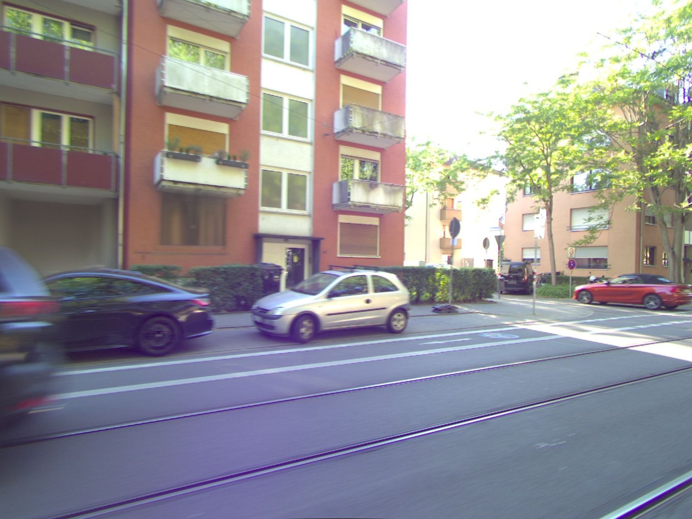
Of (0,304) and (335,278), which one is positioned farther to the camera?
(335,278)

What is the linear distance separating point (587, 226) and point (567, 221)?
549 centimetres

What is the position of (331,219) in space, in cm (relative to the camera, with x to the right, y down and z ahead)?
(-58, -155, 1718)

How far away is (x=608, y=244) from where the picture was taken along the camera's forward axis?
31419 millimetres

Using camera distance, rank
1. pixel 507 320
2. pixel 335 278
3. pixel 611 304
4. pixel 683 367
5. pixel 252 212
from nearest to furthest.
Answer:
pixel 683 367
pixel 335 278
pixel 507 320
pixel 252 212
pixel 611 304

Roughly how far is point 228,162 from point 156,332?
7.62m

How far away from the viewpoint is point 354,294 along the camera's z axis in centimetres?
941

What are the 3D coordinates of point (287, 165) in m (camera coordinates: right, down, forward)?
(-2.27, -3.46, 16.41)

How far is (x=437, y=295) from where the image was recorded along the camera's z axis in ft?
54.3

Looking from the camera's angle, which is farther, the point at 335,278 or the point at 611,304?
the point at 611,304

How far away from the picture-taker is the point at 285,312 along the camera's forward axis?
337 inches

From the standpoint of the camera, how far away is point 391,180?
1879cm

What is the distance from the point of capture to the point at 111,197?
13428mm

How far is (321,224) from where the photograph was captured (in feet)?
55.6

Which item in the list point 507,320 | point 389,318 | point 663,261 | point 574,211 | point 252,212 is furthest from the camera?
point 574,211

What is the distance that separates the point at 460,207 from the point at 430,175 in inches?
205

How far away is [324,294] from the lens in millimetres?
9035

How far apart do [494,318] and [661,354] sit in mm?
4868

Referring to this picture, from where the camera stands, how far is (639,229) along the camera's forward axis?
101 feet

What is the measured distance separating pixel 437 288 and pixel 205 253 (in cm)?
866

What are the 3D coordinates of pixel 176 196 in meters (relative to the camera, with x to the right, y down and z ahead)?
(-5.62, -2.01, 14.08)

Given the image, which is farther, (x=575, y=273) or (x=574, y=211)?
(x=574, y=211)

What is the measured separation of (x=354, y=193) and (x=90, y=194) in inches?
347
